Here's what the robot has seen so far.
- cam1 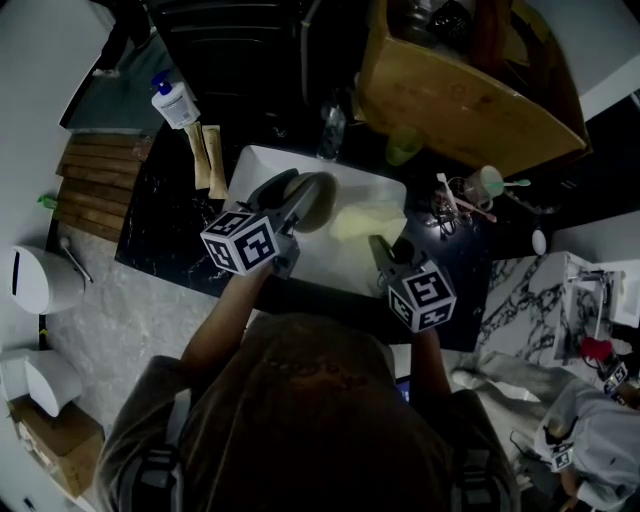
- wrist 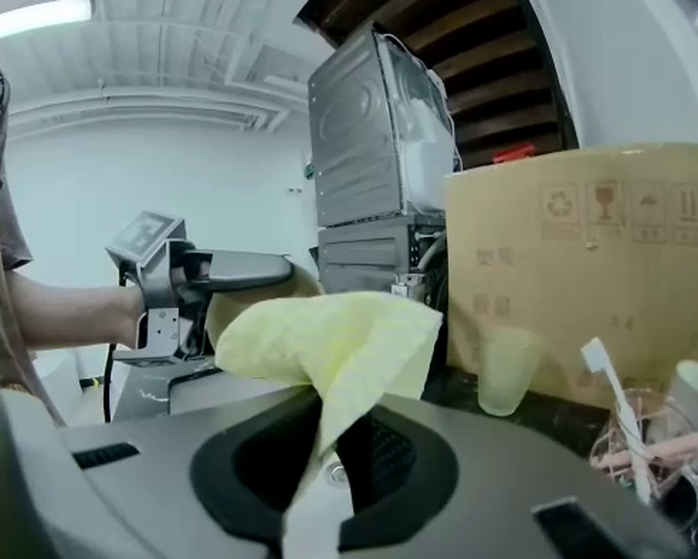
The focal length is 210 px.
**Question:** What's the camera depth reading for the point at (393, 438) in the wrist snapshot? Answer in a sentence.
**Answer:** The camera sees the point at (393, 438) in the wrist snapshot at a depth of 6.6 cm.

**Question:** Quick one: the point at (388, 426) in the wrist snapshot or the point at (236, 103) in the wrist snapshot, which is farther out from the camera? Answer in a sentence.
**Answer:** Of the point at (236, 103) in the wrist snapshot and the point at (388, 426) in the wrist snapshot, the more remote from the camera is the point at (236, 103) in the wrist snapshot.

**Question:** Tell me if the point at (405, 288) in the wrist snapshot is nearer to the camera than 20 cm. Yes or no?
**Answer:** no

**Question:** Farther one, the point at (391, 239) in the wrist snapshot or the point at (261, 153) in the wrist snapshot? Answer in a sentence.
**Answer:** Between the point at (261, 153) in the wrist snapshot and the point at (391, 239) in the wrist snapshot, the one that lies farther from the camera is the point at (261, 153) in the wrist snapshot.

